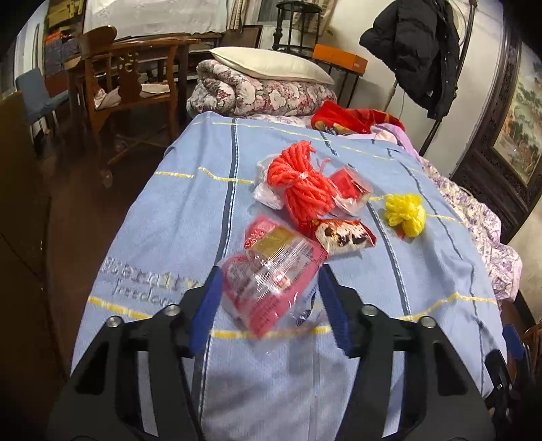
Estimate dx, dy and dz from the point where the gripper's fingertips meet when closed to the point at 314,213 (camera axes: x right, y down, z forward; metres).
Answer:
(0.035, -0.038, 0.040)

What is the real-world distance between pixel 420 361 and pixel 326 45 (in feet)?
6.509

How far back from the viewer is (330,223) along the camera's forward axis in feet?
0.549

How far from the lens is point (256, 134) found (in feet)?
1.019

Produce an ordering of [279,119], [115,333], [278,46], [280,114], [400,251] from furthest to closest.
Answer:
1. [278,46]
2. [280,114]
3. [279,119]
4. [400,251]
5. [115,333]

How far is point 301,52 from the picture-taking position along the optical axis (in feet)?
4.192

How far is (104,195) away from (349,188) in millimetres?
1099

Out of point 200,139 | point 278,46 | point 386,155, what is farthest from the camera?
point 278,46

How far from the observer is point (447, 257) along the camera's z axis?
17.2 cm

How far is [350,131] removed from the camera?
717 millimetres

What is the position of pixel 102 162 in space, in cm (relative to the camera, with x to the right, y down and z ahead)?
(-84.4, -27.1, 75.6)

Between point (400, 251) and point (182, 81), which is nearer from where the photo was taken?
point (400, 251)

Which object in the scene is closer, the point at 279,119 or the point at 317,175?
the point at 317,175

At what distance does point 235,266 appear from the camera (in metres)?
0.117

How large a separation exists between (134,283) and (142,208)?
79mm

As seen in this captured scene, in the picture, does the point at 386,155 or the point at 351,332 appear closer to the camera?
the point at 351,332

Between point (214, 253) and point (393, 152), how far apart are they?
1.409 ft

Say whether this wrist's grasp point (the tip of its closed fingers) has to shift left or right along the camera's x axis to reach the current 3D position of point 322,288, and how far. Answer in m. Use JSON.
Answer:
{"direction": "right", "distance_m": 0.028}

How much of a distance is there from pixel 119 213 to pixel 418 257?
1015 mm

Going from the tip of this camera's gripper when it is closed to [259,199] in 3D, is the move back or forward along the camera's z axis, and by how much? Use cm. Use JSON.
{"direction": "forward", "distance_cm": 5.6}

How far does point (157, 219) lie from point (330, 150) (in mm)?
271

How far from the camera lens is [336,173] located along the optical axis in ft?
0.682

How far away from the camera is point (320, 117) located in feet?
3.046

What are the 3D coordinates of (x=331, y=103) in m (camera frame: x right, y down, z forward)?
(0.318, -0.605, 0.958)

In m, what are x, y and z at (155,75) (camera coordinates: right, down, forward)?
(-1.488, -1.811, 1.905)

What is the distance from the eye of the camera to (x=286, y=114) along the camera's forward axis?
940 mm

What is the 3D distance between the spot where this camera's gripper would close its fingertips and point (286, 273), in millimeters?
25
